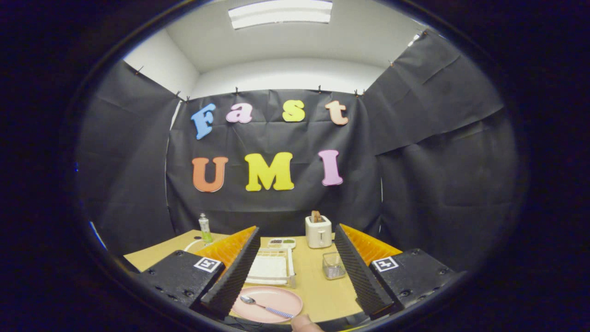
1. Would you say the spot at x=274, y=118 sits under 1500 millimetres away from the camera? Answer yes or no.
Yes.
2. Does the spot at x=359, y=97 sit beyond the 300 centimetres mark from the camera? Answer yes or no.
No.
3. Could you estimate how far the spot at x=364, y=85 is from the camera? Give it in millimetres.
1268
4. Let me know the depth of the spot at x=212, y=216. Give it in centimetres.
90.9
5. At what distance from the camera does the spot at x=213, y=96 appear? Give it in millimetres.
1073
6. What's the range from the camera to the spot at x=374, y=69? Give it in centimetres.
133.9
